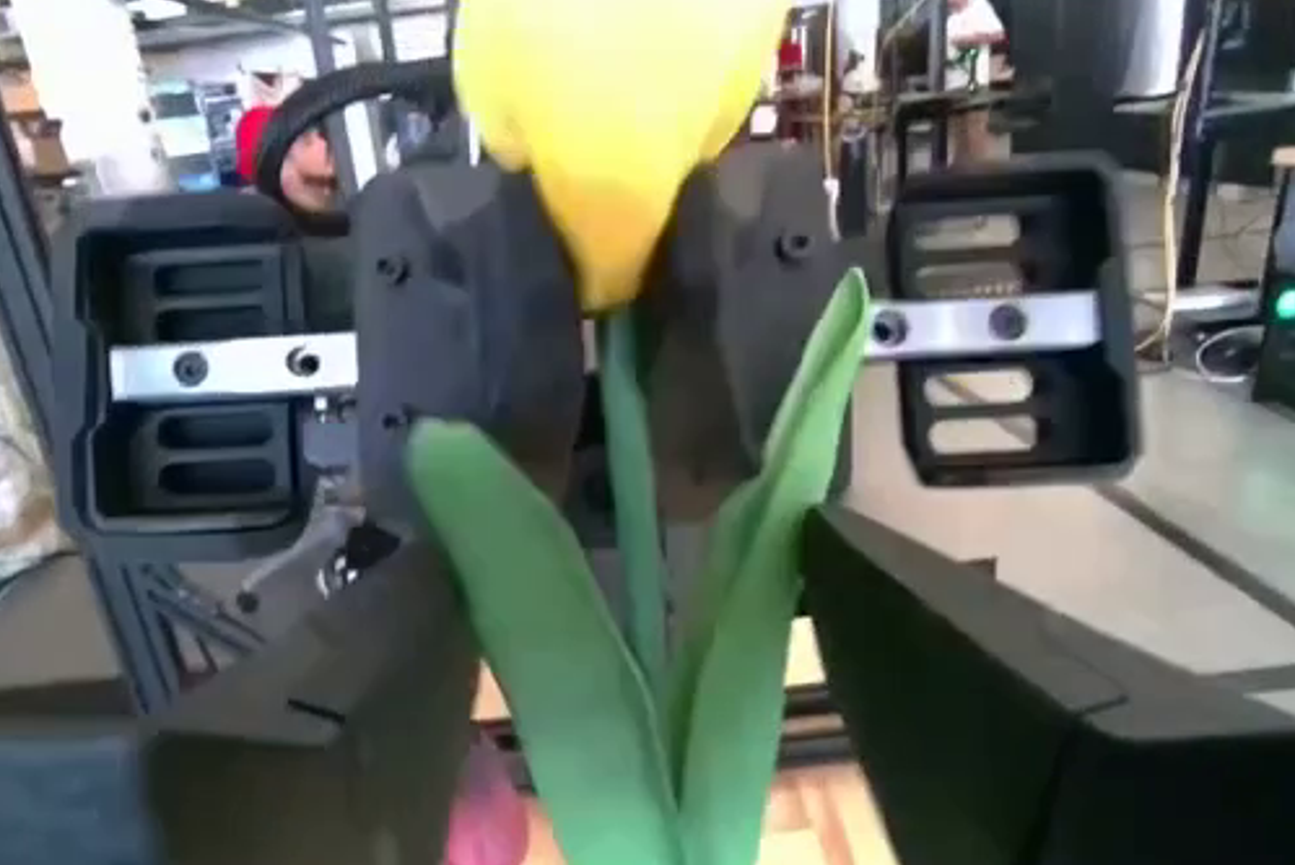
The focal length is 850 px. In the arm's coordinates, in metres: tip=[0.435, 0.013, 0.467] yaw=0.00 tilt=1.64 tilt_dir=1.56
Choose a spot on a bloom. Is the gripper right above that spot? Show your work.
Bloom: at (618, 76)
Going straight down, the gripper lands at: (633, 554)
Gap right in the image ≈ 0.004 m
Gap up in the image ≈ 0.003 m
Image right, in the arm's axes = (cos(yaw), sin(yaw)) = (cos(0.00), sin(0.00)) = (1.000, 0.000)
Image up, in the arm's axes = (-sin(yaw), cos(yaw)) = (0.000, 1.000)
Move = gap right × image right + gap up × image up = 0.004 × (1.000, 0.000) + 0.003 × (0.000, 1.000) = (0.004, 0.003) m
Goal = tip + move = (0.435, 0.013) + (0.004, 0.003) = (0.439, 0.016) m
Distance to move = √(0.004² + 0.003²) = 0.005 m
Lined up (within 0.02 m)? 0.005 < 0.02, so yes
